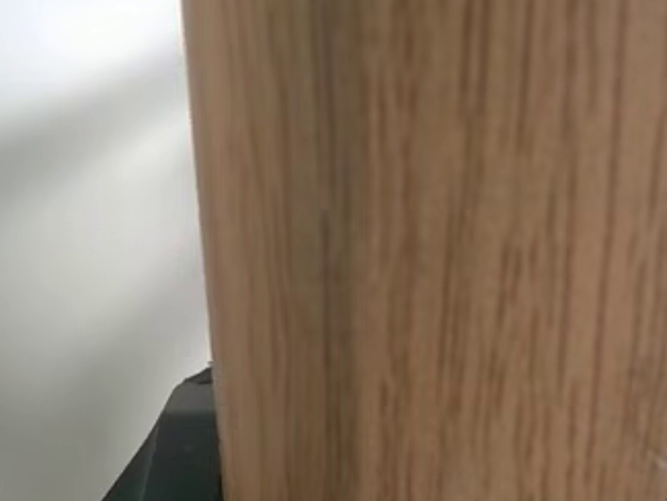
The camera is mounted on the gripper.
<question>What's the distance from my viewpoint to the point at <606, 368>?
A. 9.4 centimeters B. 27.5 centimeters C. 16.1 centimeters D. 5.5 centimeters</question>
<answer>D. 5.5 centimeters</answer>
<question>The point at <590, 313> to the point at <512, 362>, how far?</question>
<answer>0.6 centimeters.</answer>
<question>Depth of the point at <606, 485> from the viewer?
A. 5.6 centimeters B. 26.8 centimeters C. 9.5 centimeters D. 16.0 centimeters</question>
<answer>A. 5.6 centimeters</answer>
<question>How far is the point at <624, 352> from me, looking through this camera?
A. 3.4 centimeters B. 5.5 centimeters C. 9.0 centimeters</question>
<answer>B. 5.5 centimeters</answer>
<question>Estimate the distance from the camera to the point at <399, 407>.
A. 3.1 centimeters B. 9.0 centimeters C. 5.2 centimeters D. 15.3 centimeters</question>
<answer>C. 5.2 centimeters</answer>
